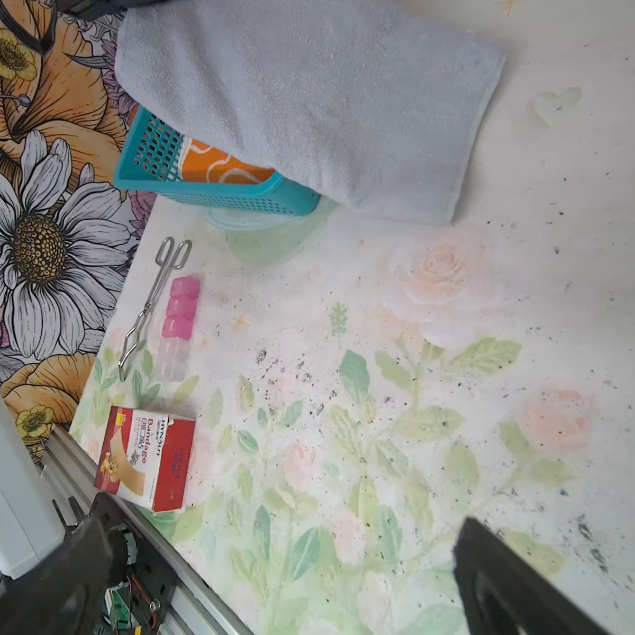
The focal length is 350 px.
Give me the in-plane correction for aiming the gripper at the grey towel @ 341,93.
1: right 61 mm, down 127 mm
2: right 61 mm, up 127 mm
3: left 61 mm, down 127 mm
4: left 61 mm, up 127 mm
2
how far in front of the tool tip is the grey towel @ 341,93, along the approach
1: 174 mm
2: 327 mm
2
